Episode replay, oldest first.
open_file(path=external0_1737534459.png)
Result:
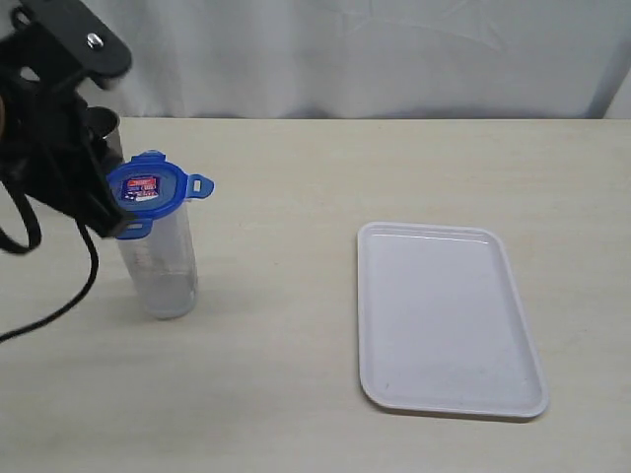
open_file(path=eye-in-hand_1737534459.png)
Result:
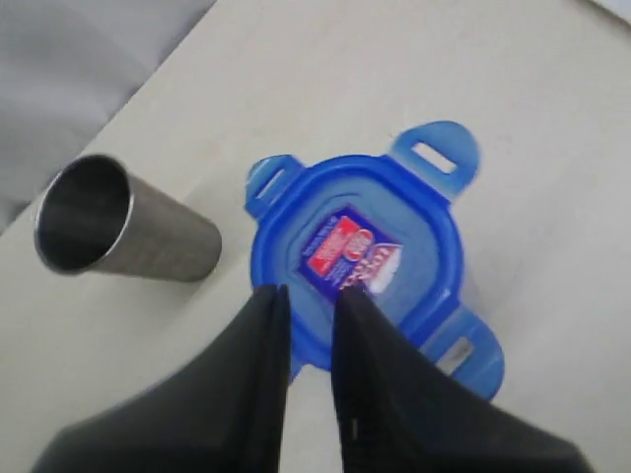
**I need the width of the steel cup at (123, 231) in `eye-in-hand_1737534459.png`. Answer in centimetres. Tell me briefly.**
Something like 7 centimeters.

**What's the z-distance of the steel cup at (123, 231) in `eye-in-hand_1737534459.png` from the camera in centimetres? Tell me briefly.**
About 31 centimeters.

